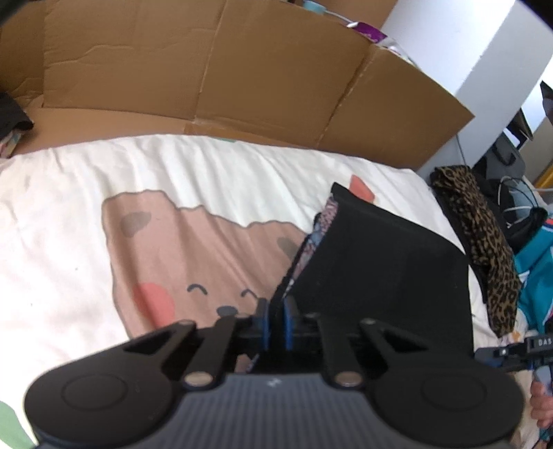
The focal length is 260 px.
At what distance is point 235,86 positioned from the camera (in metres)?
0.34

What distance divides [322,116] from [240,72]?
0.490 ft

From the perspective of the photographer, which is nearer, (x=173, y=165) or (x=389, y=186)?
(x=173, y=165)

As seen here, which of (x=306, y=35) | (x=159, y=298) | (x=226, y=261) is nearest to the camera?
(x=159, y=298)

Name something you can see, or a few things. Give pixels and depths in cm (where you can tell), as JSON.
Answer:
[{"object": "folded black garment", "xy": [380, 269]}, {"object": "leopard-print cloth", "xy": [484, 235], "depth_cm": 33.9}, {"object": "cream bear-print sheet", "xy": [69, 214], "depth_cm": 17.0}, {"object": "brown cardboard wall", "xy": [242, 69], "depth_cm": 31.5}]

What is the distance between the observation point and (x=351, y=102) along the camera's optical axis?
13.56 inches

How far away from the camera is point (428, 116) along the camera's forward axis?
13.46 inches

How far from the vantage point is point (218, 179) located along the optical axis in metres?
0.25

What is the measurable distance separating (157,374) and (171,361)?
0.037 ft

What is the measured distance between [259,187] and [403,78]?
28.5 cm

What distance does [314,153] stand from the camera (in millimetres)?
363

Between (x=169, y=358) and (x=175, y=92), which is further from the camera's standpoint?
(x=175, y=92)

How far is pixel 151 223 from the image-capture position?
19.1 centimetres

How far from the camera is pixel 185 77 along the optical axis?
318 millimetres

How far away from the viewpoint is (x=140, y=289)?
0.16 metres

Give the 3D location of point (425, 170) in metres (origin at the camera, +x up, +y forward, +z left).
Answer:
(0.165, 0.473, -0.320)

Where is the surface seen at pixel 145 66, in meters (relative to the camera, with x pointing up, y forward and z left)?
(0.281, 0.290, 0.205)

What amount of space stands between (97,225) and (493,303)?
0.55 m
